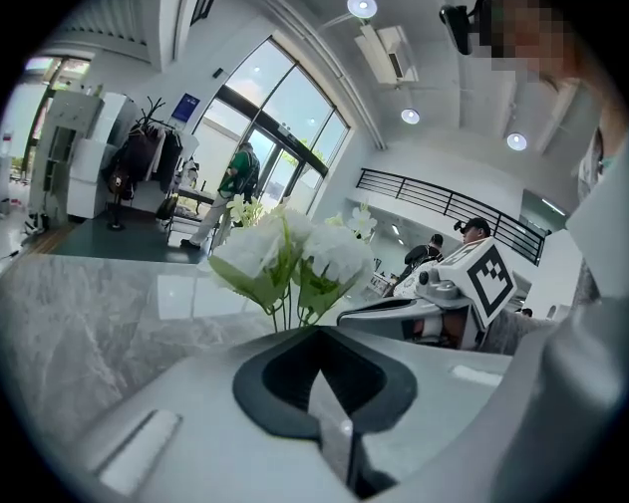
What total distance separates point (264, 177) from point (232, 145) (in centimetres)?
97.5

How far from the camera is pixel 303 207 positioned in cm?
429.0

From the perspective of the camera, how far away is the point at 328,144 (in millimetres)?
3905

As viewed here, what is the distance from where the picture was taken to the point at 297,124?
3013 millimetres

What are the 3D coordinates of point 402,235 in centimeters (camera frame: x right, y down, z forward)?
(340.8, -62.7, 536.2)

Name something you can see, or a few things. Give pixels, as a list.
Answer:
- flowers (293, 255)

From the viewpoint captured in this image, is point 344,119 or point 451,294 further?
point 344,119

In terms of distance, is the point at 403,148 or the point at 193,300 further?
the point at 403,148

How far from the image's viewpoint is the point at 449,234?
3192 mm

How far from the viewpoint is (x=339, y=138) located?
158.68 inches

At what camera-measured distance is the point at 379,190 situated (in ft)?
14.785

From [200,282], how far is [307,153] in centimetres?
409.0

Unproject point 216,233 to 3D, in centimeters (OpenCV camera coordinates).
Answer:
(-143.6, -26.6, 199.9)

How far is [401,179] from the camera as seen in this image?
4.098 meters

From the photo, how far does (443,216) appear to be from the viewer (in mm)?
3327

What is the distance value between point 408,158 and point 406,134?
1055mm

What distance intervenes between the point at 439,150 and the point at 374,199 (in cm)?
269.5

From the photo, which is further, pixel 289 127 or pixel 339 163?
pixel 339 163
